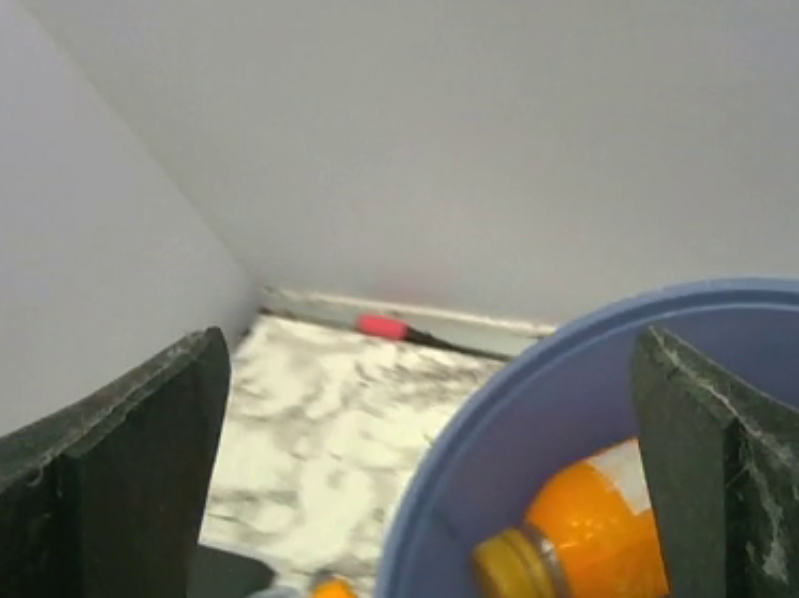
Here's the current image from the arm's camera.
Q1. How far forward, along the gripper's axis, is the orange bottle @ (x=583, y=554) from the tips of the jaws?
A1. ~3.6 centimeters

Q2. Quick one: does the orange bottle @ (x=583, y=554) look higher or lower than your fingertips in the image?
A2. lower

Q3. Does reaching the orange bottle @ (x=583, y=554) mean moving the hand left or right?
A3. right

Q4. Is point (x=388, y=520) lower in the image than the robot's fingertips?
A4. yes

